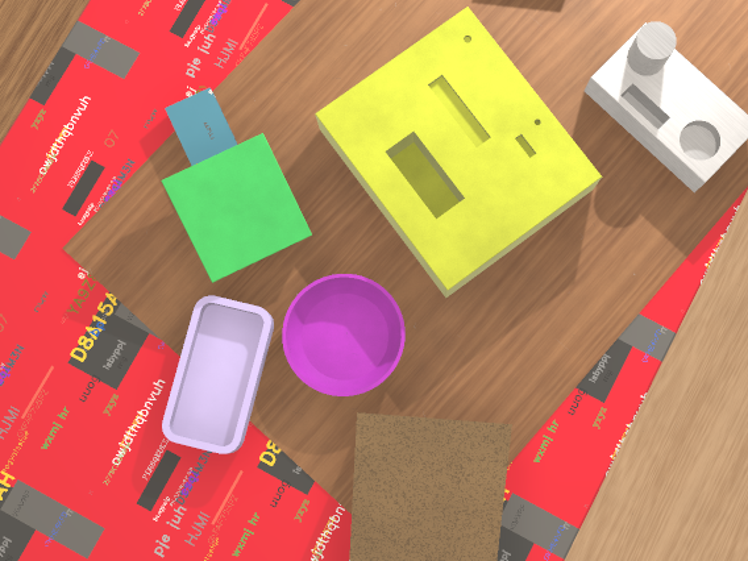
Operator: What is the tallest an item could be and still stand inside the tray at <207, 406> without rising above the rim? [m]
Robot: about 0.012 m
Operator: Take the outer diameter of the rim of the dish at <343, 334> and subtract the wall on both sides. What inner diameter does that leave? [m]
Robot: about 0.092 m
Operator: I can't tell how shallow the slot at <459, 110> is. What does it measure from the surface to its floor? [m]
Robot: about 0.005 m
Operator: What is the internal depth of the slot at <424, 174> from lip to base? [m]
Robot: about 0.033 m
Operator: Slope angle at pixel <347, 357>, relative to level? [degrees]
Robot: about 0°
